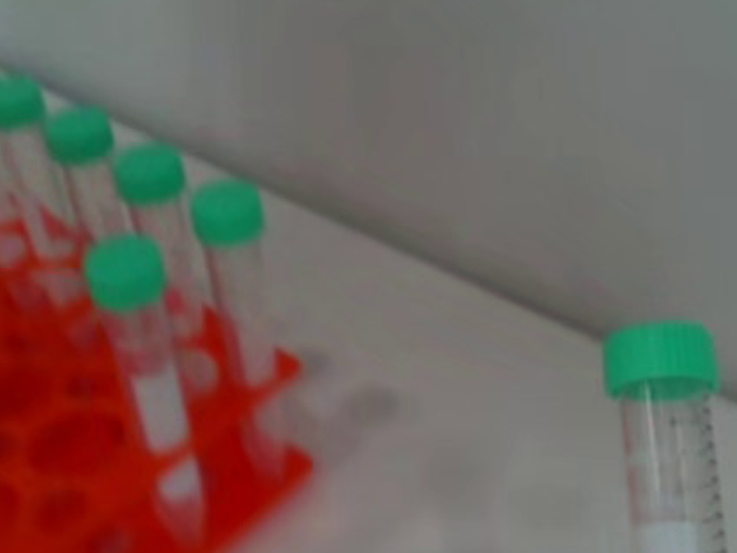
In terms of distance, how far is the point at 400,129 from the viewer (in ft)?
1.604

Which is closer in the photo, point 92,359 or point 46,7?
point 92,359

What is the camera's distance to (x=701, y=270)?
0.426 meters

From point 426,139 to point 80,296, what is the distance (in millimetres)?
166

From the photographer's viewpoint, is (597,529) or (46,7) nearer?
(597,529)

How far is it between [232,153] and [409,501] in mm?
253

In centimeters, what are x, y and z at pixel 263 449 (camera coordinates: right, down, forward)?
(-3.9, 6.4, 39.6)

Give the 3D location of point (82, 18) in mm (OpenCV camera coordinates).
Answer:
(-157, -143, 592)

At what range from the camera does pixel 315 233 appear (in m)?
0.550

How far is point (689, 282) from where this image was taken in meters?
0.433

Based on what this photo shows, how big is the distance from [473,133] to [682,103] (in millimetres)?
103

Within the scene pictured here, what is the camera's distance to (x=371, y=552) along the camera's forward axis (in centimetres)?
38.5

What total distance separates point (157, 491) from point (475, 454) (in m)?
0.127

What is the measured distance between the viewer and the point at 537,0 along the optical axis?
1.322 feet

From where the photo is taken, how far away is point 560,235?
46.4 cm

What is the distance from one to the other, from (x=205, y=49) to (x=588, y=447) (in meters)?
0.280

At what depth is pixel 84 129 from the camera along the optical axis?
0.386 metres

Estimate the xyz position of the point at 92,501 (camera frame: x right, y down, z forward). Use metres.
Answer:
(-0.084, 0.069, 0.335)

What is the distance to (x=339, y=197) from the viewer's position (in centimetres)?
54.6

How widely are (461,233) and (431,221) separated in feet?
0.056

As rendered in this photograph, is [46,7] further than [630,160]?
Yes
